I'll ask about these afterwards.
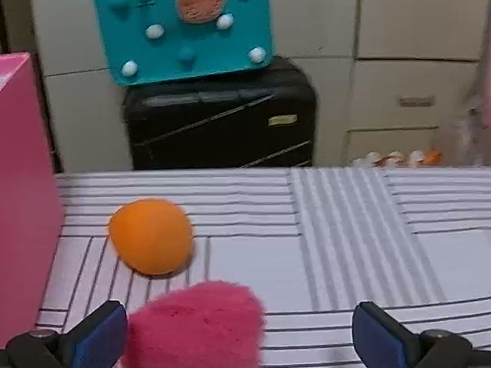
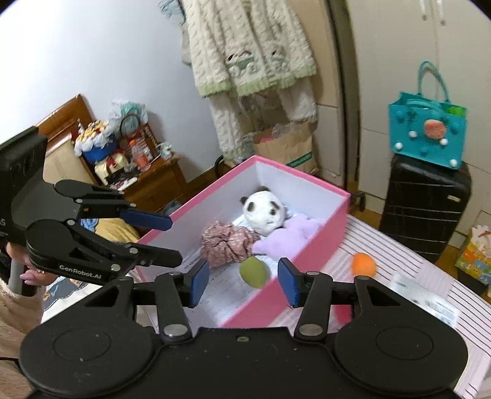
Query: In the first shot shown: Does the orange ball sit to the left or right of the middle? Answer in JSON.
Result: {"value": "left"}
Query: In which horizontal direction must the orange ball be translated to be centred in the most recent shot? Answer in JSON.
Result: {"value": "left"}
